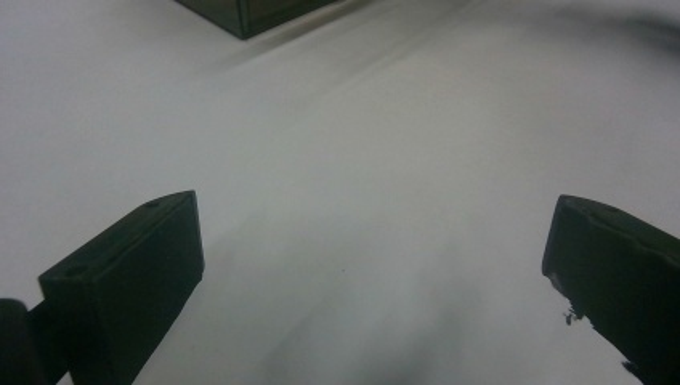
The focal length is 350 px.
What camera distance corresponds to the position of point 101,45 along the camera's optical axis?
23.6cm

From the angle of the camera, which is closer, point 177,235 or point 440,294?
point 177,235

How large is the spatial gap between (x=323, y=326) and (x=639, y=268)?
10.0 centimetres

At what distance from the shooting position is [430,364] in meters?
0.13

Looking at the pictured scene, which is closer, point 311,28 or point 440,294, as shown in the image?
point 440,294

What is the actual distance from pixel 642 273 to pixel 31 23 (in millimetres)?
355

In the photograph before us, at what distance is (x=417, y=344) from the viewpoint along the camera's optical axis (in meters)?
0.13

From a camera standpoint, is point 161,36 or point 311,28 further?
point 311,28

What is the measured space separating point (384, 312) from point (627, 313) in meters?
0.09

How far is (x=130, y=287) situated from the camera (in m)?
0.06

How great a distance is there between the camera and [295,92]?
22.1 cm

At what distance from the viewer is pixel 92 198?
6.28 inches

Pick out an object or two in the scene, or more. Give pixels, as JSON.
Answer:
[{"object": "box", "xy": [241, 13]}]

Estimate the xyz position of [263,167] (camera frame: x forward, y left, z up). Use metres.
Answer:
(0.179, 0.039, 0.013)

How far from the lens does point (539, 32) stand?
11.84 inches

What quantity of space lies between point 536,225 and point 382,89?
0.12 meters

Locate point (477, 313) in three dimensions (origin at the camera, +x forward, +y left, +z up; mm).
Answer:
(141, -56, -49)

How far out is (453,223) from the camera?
167 millimetres
